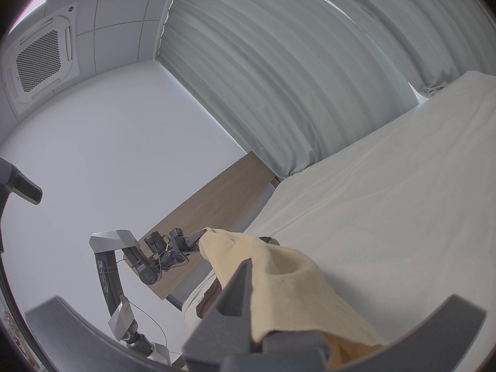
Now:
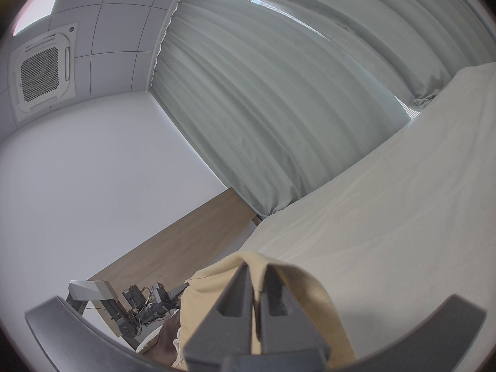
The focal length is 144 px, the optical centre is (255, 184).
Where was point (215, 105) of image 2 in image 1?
[236, 73]
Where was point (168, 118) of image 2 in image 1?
[181, 86]
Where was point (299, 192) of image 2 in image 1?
[316, 156]
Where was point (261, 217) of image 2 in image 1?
[279, 179]
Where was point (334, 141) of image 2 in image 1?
[352, 113]
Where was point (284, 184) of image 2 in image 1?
[303, 149]
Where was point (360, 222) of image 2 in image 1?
[376, 178]
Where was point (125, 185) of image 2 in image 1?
[151, 155]
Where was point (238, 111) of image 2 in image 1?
[262, 79]
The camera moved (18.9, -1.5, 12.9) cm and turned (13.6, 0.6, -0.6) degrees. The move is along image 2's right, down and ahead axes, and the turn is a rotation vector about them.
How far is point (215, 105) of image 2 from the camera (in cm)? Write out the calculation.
In image 1: (236, 73)
Lens distortion: too large to triangulate
Estimated depth ≈ 119.8 cm
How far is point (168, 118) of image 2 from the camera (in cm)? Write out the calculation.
In image 1: (181, 86)
Lens distortion: too large to triangulate
Estimated depth ≈ 161.5 cm
